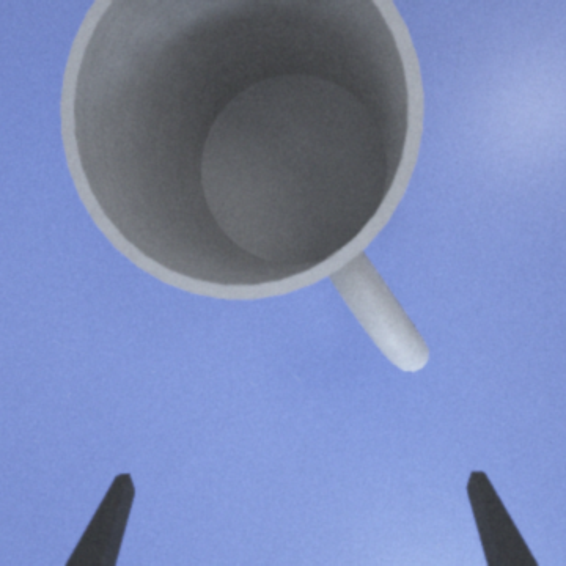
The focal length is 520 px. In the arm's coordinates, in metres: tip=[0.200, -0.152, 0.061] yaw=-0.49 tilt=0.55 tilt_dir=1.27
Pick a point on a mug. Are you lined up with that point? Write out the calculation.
Mug: at (249, 145)
Going straight down, the gripper lands at: (329, 367)
Error right in the picture ≈ -0.031 m
Error up in the picture ≈ 0.086 m
Picture right, in the arm's axes = (cos(yaw), sin(yaw)) = (cos(-0.49), sin(-0.49)) = (0.882, -0.471)
Picture up, in the arm's axes = (-sin(yaw), cos(yaw)) = (0.471, 0.882)
Move = error right · picture right + error up · picture up = -0.031 · (0.882, -0.471) + 0.086 · (0.471, 0.882) = (0.013, 0.090) m
Goal = tip + move = (0.200, -0.152) + (0.013, 0.090) = (0.213, -0.062) m
Distance to move = √(0.013² + 0.090²) = 0.091 m
Lined up (within 0.02 m)? 0.091 ≥ 0.02, so no
